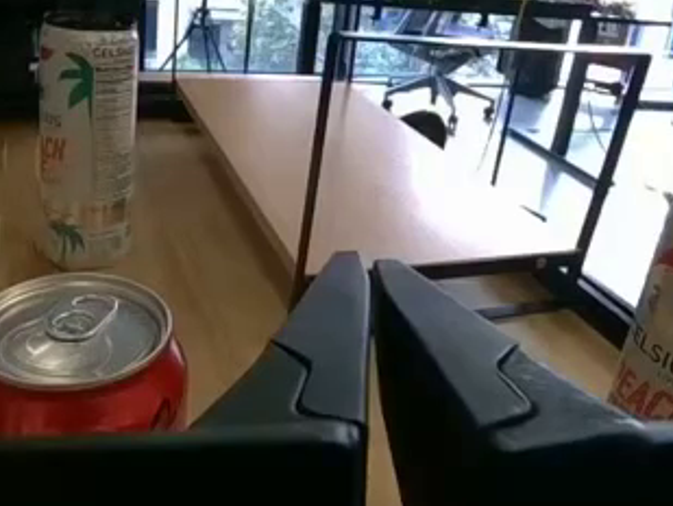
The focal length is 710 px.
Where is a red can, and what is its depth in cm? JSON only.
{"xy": [70, 367], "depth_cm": 18.0}
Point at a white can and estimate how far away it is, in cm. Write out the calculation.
Pixel: (90, 55)
Edges: (39, 139), (133, 143)
Span in the image = sqrt((133 - 39)**2 + (143 - 139)**2) = 94 px
Physical span ~ 5.5 cm
Depth = focal length * physical span / span in the image = 710 * 5.5 / 94 = 41.5 cm
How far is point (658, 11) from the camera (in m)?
4.509
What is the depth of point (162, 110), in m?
0.755
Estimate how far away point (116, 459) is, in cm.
3.4
